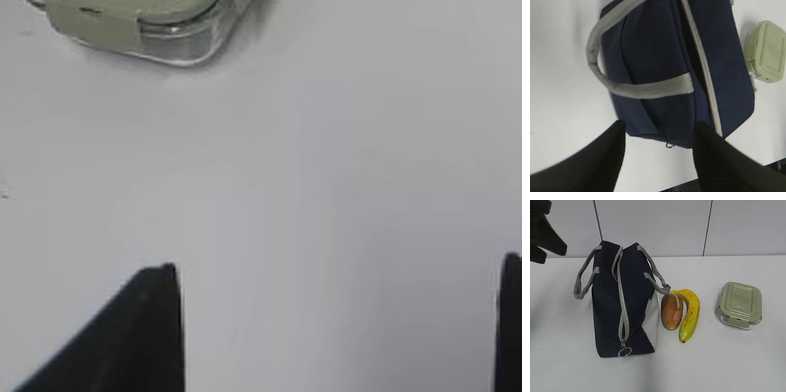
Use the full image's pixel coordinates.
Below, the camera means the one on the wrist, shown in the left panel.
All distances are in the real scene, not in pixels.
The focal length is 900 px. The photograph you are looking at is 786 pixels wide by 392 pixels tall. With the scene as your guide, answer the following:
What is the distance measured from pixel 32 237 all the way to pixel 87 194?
0.03 metres

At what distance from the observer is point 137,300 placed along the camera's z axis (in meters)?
0.11

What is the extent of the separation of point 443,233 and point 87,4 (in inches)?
7.23

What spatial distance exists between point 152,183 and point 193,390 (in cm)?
10.0

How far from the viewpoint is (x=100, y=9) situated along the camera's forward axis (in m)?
0.40

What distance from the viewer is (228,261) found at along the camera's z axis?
0.39m

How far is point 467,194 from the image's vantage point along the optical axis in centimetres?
38.9

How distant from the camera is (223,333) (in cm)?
37.2

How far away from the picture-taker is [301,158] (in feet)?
1.35

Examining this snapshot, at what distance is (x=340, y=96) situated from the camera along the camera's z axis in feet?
1.40

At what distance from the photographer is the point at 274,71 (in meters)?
0.44

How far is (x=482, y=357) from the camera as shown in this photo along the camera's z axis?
35.1 cm

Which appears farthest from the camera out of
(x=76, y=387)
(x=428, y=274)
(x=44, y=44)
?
(x=44, y=44)

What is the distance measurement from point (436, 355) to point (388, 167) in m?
0.09

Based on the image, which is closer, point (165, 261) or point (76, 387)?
point (76, 387)

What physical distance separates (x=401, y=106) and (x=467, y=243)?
0.255 ft

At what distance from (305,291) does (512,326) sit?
27.0cm

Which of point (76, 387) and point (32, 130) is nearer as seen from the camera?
point (76, 387)

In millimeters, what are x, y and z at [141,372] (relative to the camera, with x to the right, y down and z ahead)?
(-13, 19, 101)

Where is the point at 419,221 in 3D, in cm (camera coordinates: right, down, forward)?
(6.8, 1.1, 38.6)

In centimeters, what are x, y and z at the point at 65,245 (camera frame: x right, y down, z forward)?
(-8.4, 2.1, 40.4)

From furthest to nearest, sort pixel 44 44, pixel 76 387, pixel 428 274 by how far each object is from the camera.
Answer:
pixel 44 44 → pixel 428 274 → pixel 76 387

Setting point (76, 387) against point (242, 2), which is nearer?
point (76, 387)
